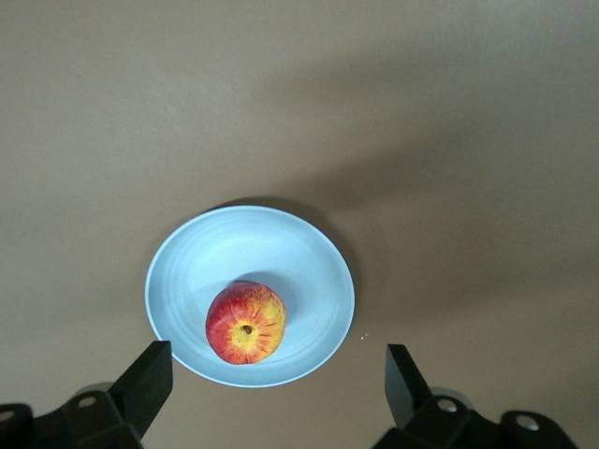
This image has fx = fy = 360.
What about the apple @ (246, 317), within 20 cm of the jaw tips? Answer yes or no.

yes

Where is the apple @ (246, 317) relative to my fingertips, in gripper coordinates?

left 3.7 cm / down 2.6 cm / forward 14.2 cm

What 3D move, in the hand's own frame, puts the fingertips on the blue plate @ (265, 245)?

left 2.6 cm / up 2.9 cm / forward 18.8 cm

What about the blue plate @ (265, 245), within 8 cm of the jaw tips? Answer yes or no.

no

